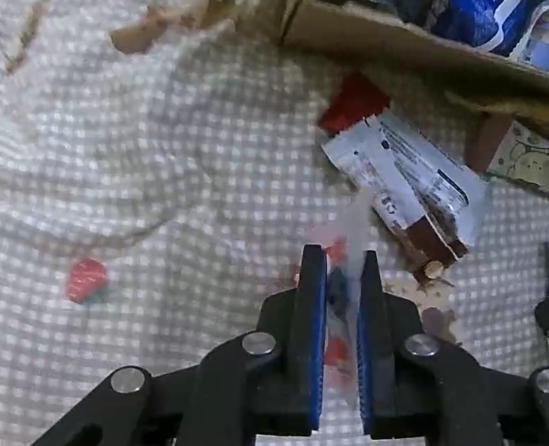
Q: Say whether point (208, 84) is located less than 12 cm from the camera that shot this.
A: no
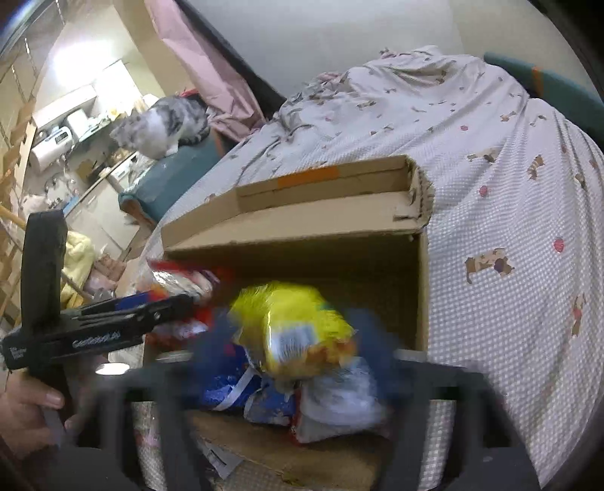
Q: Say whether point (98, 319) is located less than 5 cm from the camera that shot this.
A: no
